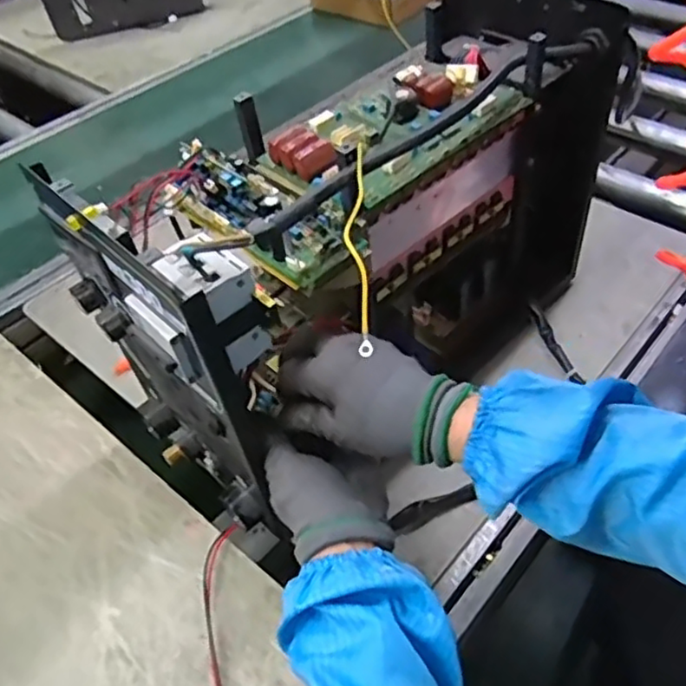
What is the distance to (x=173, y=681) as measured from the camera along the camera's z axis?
0.500 meters

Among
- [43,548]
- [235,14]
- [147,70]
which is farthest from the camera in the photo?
[235,14]

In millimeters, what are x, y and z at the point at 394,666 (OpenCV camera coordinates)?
(30, 184, 364)

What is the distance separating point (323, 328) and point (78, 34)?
1.166 metres

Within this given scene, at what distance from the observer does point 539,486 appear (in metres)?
0.387

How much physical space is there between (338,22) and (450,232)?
3.290 ft

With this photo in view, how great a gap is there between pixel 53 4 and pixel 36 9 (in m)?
0.189

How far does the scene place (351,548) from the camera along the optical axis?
0.430 meters

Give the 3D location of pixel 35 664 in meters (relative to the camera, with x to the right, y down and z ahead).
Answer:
(-0.240, 0.253, 0.520)

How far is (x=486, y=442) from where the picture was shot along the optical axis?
0.402m

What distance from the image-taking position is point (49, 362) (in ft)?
2.459

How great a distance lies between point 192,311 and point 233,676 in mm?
303

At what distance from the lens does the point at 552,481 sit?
15.14 inches

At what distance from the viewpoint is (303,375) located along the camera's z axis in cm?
45.3

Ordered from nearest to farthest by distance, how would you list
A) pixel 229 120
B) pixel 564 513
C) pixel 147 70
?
1. pixel 564 513
2. pixel 229 120
3. pixel 147 70

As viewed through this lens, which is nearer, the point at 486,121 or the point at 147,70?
the point at 486,121

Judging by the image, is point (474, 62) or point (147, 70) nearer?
point (474, 62)

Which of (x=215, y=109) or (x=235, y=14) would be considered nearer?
(x=215, y=109)

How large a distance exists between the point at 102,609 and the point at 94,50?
1187 mm

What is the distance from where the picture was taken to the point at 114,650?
52.1 cm

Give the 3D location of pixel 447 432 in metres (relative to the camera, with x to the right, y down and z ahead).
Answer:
(0.071, 0.060, 0.426)

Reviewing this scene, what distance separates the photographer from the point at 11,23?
4.798 feet

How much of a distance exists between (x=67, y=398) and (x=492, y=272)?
1.547 feet
